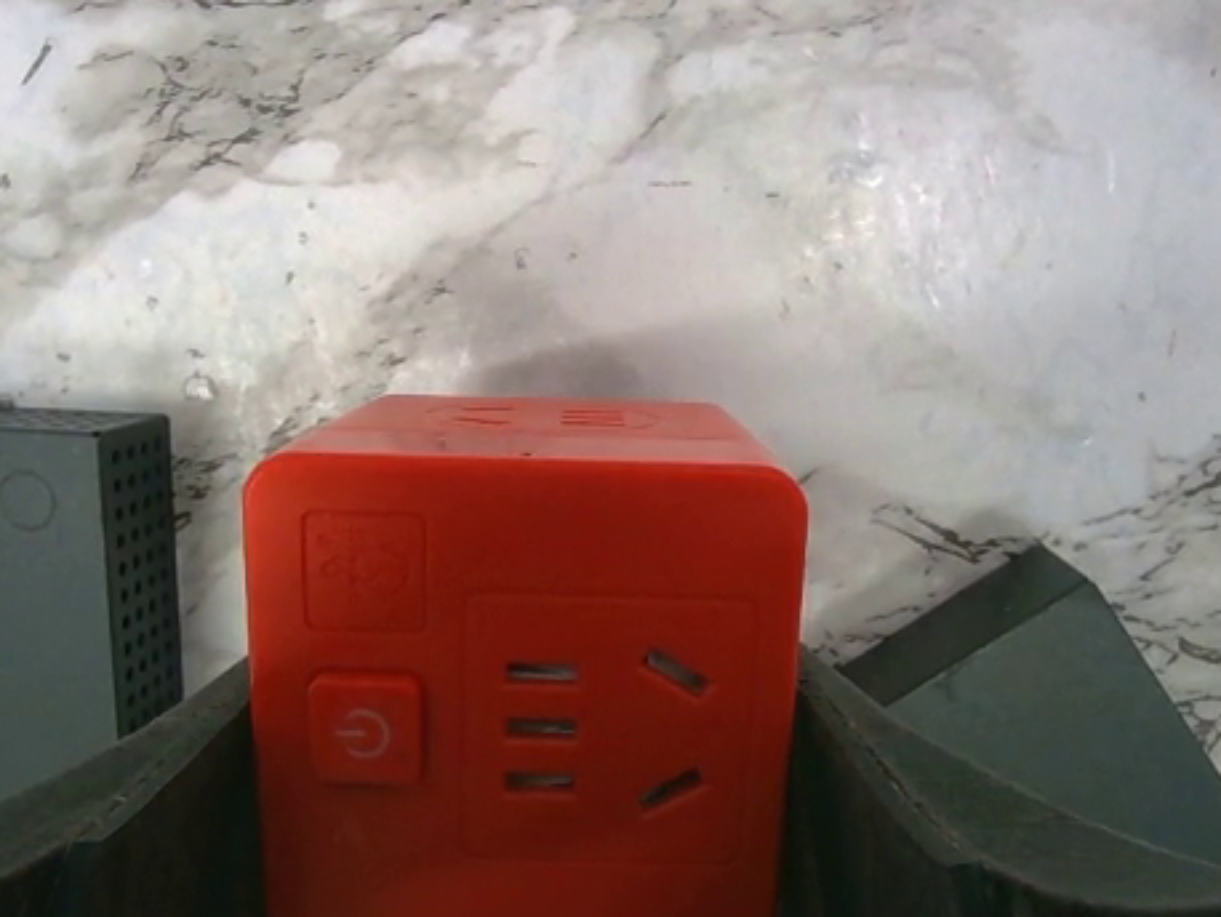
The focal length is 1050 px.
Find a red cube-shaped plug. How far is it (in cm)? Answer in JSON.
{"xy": [523, 606], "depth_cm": 10.8}
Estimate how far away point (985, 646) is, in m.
0.170
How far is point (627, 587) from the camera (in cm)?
10.7
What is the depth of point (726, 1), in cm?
17.4
